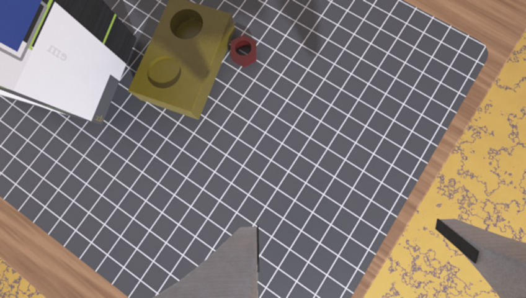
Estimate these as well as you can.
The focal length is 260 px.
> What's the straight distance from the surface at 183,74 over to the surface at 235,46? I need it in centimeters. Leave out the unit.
4.5
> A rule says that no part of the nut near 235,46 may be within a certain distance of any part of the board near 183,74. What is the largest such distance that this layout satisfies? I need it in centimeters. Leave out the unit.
0.4
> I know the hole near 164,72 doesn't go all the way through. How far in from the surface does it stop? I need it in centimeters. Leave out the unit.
0.3
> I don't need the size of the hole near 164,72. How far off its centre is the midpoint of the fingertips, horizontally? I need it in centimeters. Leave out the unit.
14.8
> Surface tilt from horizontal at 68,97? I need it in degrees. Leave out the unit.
90
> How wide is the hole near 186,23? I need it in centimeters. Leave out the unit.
2.5
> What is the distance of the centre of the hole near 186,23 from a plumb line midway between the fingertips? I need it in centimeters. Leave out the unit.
16.7
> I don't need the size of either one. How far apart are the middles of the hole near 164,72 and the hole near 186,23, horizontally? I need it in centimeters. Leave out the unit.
4.0
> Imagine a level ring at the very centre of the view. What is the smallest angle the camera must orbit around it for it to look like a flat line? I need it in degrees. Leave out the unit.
81
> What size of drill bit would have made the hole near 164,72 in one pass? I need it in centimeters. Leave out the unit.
2.5
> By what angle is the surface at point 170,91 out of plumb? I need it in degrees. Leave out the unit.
90
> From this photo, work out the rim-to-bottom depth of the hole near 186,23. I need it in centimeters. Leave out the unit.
1.2
